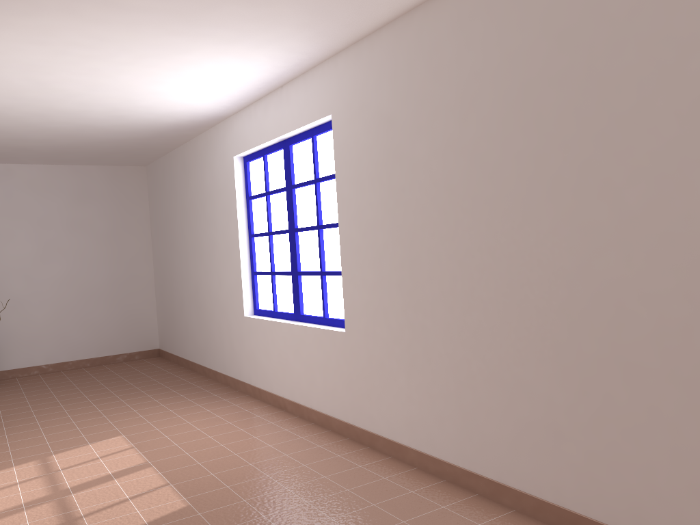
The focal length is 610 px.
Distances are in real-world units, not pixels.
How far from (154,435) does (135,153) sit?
147 inches

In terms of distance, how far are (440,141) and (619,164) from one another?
1.02m

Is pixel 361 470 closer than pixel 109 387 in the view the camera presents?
Yes

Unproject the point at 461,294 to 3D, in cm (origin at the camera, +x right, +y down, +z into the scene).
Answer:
(56, 16, 303)

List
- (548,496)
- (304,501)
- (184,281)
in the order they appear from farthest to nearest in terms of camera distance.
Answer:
(184,281), (304,501), (548,496)

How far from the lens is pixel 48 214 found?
730cm

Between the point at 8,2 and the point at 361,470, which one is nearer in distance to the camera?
the point at 8,2

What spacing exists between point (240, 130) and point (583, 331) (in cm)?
366

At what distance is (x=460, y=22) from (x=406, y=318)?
158 cm

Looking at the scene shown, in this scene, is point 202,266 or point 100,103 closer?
point 100,103

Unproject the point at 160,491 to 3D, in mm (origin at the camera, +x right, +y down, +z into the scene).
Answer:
(-1038, 1251, 3316)

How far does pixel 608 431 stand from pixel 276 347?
9.85 ft

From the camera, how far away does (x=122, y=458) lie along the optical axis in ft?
12.8

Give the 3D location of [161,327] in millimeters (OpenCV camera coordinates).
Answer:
(-2428, 833, 7816)

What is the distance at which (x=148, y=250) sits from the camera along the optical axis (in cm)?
793

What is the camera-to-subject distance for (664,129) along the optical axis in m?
2.11

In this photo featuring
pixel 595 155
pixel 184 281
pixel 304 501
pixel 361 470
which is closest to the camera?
pixel 595 155

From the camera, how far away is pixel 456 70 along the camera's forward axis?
2.95m

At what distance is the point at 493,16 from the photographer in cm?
274

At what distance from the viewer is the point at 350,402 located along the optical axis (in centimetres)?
400

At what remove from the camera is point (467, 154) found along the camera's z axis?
115 inches

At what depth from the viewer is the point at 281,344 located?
190 inches

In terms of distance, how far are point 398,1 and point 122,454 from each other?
3.25 metres
